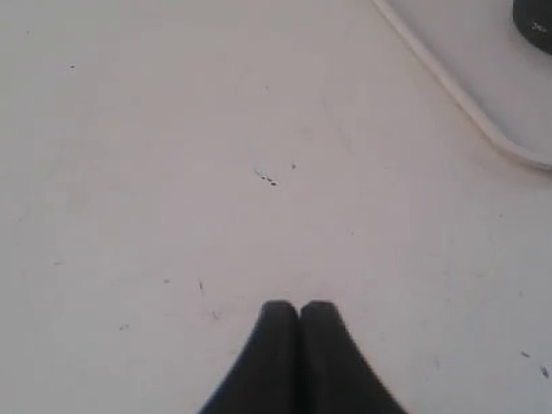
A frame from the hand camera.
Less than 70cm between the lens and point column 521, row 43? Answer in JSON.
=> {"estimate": true}
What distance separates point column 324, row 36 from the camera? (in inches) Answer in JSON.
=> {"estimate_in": 16.2}
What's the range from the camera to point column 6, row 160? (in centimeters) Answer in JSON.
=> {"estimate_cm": 32.3}
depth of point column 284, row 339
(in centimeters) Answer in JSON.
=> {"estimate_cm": 10.1}
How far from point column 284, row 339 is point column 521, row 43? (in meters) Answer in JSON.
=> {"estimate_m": 0.365}
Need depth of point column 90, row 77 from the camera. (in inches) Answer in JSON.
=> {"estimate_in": 14.7}
